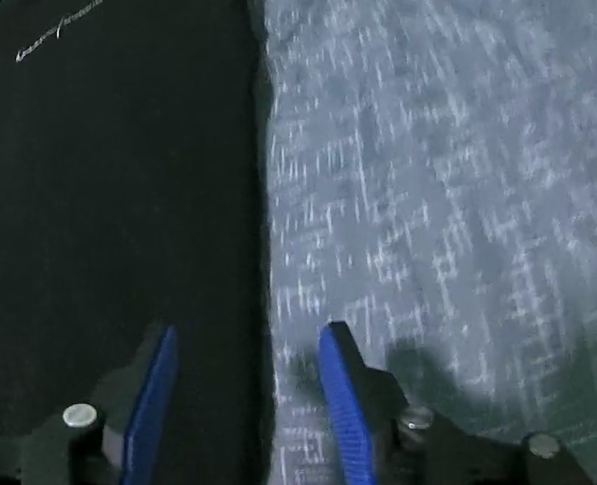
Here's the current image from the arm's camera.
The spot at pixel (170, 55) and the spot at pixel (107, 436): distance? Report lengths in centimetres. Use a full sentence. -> The vector from the spot at pixel (170, 55) to the spot at pixel (107, 436) has a length of 25.2 cm.
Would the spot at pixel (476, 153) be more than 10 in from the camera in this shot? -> no
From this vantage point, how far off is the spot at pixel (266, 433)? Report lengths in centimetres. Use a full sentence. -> In camera coordinates, the spot at pixel (266, 433) has a depth of 16.5 cm.
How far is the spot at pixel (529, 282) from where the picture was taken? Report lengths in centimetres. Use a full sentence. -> Seen from the camera, the spot at pixel (529, 282) lies at a depth of 14.2 cm.
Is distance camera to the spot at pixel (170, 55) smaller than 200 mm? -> no
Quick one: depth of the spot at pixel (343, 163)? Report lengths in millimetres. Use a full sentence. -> The distance between the lens and the spot at pixel (343, 163) is 197 mm.
